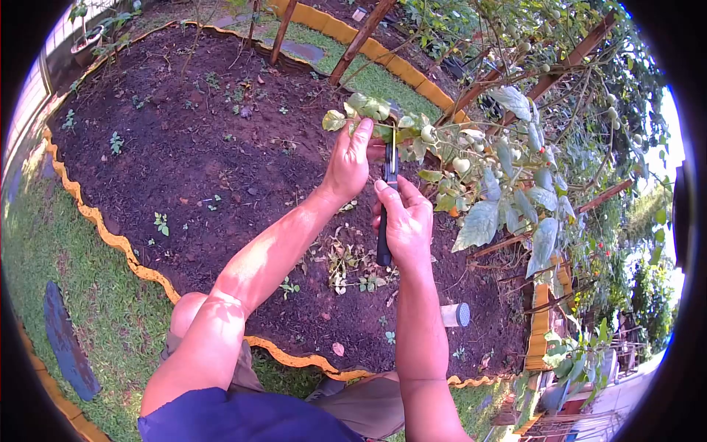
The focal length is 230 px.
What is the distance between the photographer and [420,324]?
0.943 ft

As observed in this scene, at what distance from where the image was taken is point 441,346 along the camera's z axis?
29.0cm

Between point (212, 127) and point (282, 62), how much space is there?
0.464 meters

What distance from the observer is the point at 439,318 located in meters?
0.291

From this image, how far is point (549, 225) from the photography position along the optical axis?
4.15 inches

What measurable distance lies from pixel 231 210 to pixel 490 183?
24.63 inches

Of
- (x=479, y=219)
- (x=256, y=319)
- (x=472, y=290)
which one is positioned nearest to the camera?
(x=479, y=219)

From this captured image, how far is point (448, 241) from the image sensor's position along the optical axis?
3.288 feet

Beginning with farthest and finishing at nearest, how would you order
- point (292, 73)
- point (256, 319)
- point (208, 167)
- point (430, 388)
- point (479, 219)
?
point (292, 73), point (208, 167), point (256, 319), point (430, 388), point (479, 219)

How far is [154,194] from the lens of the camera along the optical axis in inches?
19.20

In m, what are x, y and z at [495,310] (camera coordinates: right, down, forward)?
(0.884, 0.557, 1.036)

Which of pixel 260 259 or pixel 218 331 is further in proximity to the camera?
pixel 260 259

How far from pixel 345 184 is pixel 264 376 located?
704mm

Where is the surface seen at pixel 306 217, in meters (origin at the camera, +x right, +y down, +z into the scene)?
(-0.054, 0.001, 0.309)

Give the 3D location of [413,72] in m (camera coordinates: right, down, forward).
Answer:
(0.508, -1.077, 1.391)

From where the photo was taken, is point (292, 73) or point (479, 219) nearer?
point (479, 219)

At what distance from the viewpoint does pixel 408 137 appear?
287 millimetres

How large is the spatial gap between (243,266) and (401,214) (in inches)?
9.13

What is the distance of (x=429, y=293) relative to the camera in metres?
0.280

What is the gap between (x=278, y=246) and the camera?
0.306m

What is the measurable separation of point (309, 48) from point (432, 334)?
61.10 inches

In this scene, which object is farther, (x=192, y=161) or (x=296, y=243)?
(x=192, y=161)

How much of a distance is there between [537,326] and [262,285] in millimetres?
2683
